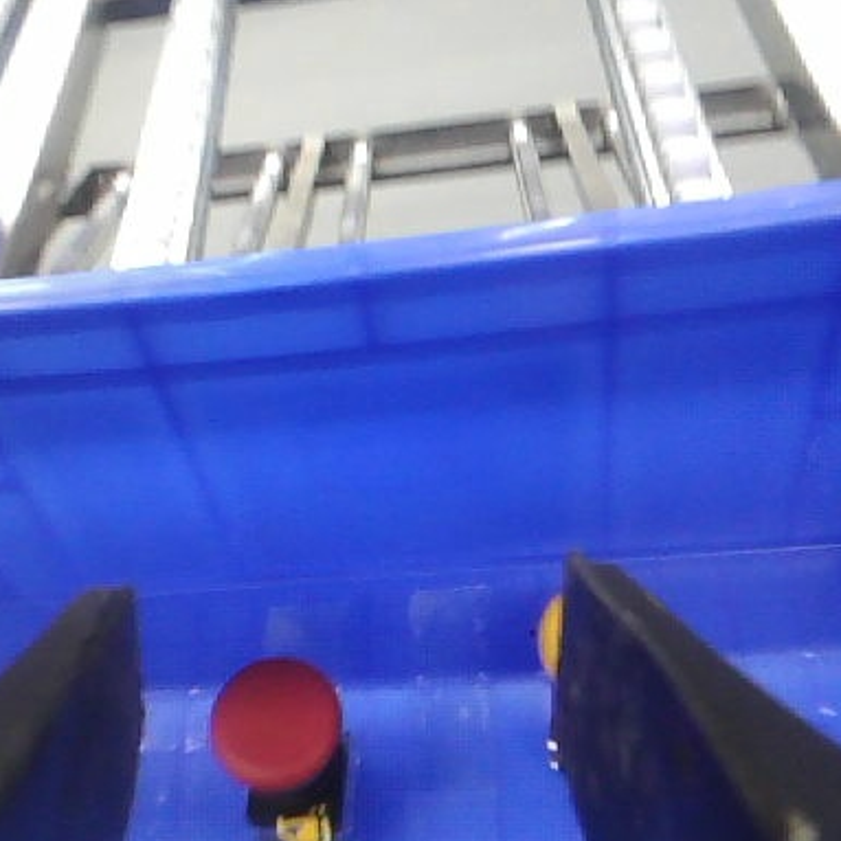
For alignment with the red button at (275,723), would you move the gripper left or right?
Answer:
left
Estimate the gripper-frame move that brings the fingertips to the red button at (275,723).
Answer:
left 0.017 m, down 0.133 m, forward 0.152 m
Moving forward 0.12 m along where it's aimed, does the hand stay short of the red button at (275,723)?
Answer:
yes
